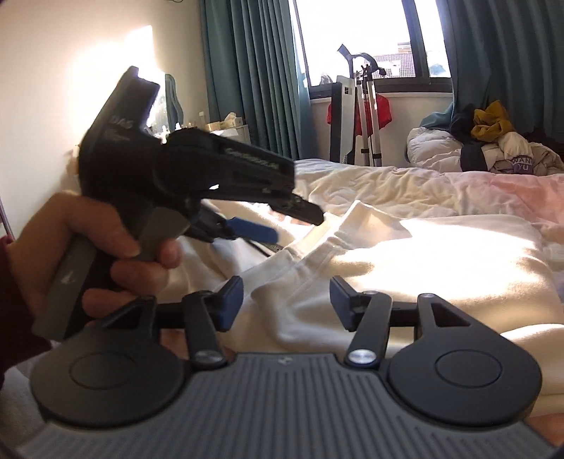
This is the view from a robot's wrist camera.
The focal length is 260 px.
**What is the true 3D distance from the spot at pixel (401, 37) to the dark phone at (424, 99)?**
The camera can't see the dark phone from here.

